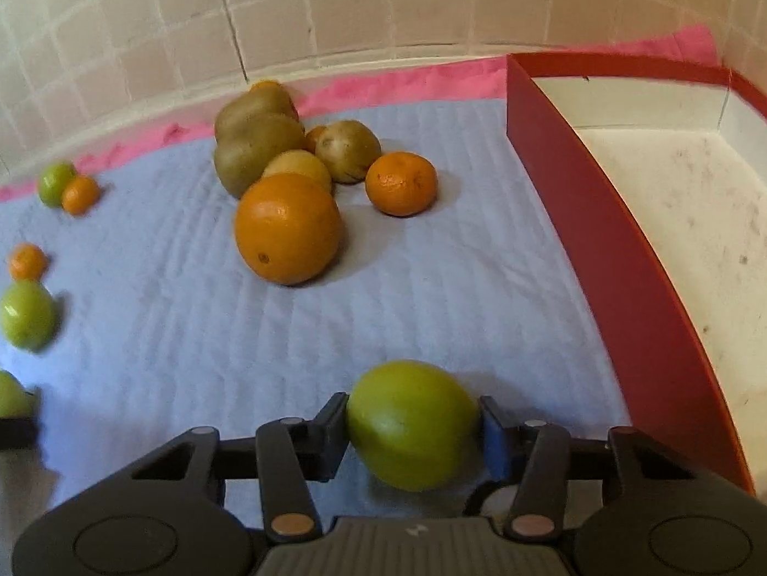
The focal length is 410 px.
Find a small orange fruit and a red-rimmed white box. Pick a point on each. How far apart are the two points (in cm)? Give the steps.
Small orange fruit: at (402, 180), depth ≈ 21.6 cm
Red-rimmed white box: at (701, 217), depth ≈ 21.6 cm
Difference in the image plane ≈ 19.4 cm
Depth difference = 21.6 - 21.6 = 0.0 cm
Straight-line distance = sqrt(difference in the image plane^2 + depth difference^2) = sqrt(19.4^2 + 0.0^2) = 19.4 cm
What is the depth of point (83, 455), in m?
0.149
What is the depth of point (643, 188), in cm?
23.4
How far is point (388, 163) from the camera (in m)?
0.221
